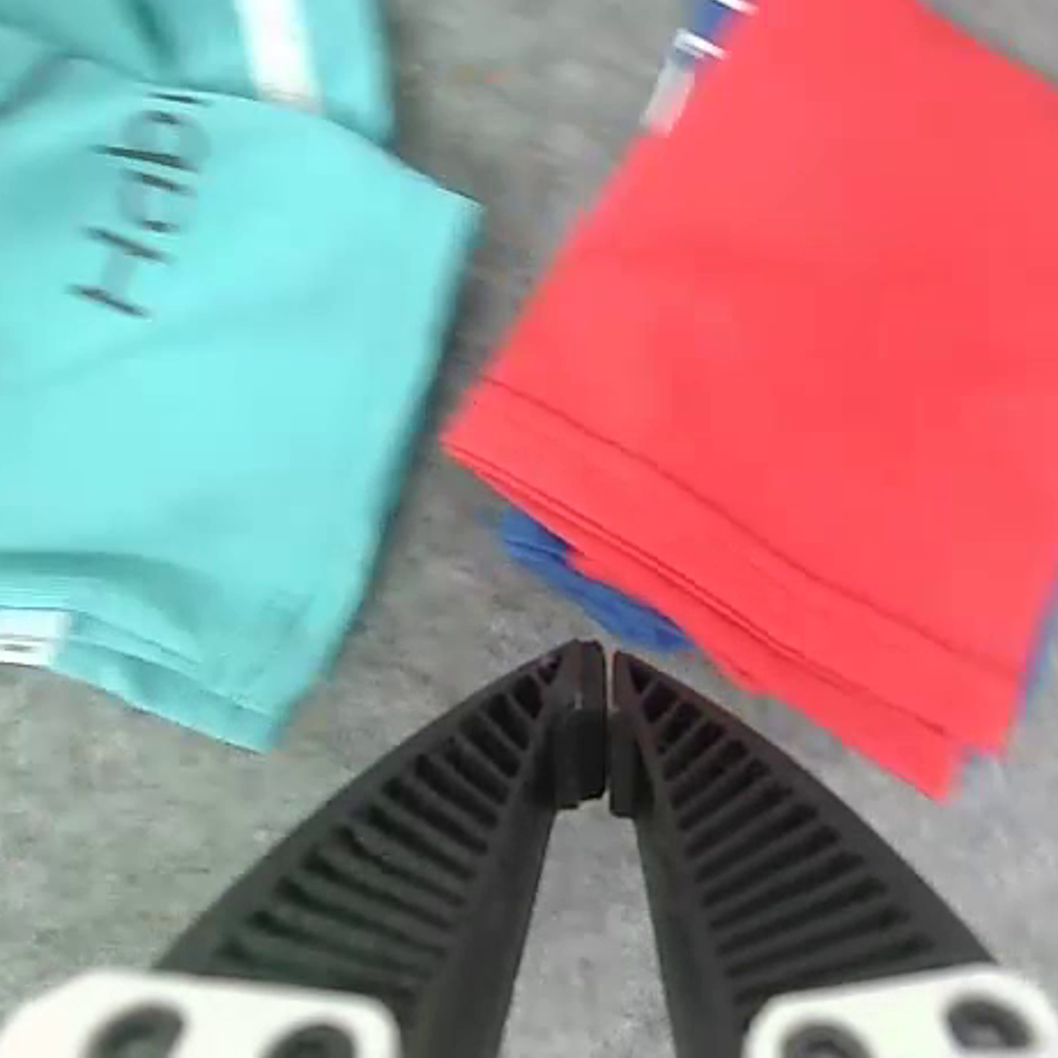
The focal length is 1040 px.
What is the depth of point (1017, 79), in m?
0.25
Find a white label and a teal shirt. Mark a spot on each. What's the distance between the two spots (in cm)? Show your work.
White label: at (281, 33), depth ≈ 24.7 cm
Teal shirt: at (189, 286), depth ≈ 24.7 cm
Gap across the image ≈ 6.3 cm
Depth gap = 24.7 − 24.7 = 0.0 cm
Straight-line distance = √(gap across the image² + depth gap²) = √(6.3² + 0.0²) = 6.3 cm
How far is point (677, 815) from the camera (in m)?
0.10
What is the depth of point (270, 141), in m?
0.25
